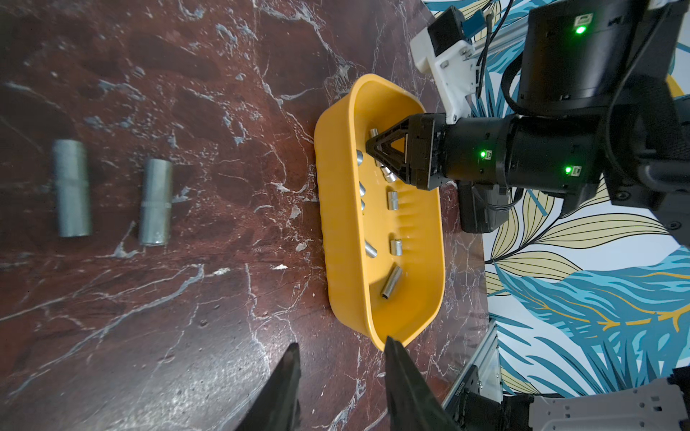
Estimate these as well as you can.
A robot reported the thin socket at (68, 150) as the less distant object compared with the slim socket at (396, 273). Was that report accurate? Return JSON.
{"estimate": "yes"}
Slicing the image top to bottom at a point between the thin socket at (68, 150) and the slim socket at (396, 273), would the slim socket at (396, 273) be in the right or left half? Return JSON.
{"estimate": "right"}
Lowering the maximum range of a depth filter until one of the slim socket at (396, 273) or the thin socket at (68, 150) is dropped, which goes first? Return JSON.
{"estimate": "the slim socket"}
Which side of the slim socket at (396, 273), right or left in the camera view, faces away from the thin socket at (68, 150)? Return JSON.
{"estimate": "right"}
